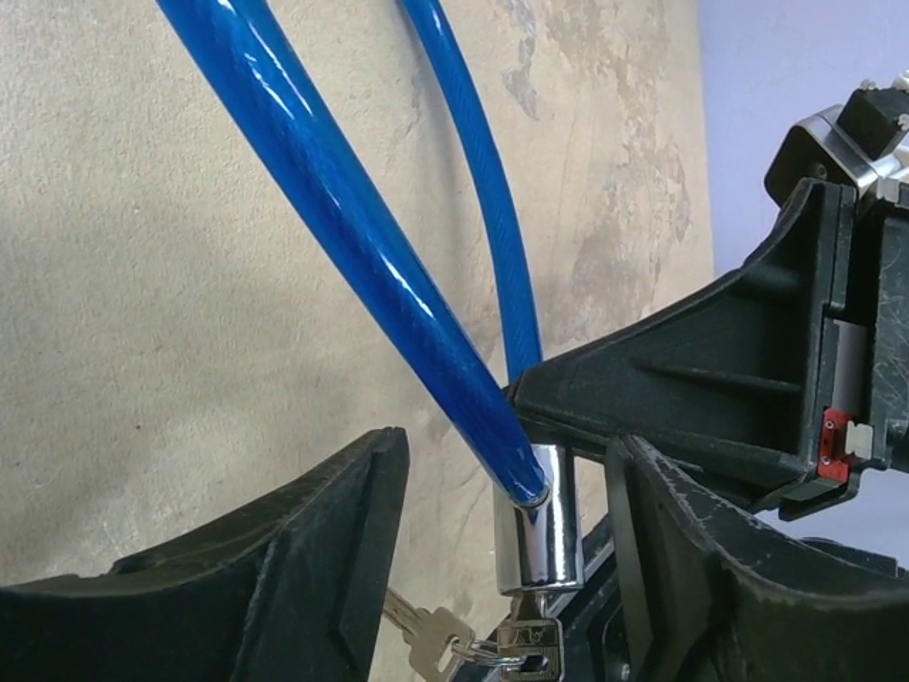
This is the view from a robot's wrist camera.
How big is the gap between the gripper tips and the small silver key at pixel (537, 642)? Estimated at 0.057 m.
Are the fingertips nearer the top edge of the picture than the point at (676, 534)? Yes.
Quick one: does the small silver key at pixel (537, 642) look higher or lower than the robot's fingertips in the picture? In the picture, the small silver key at pixel (537, 642) appears lower than the robot's fingertips.
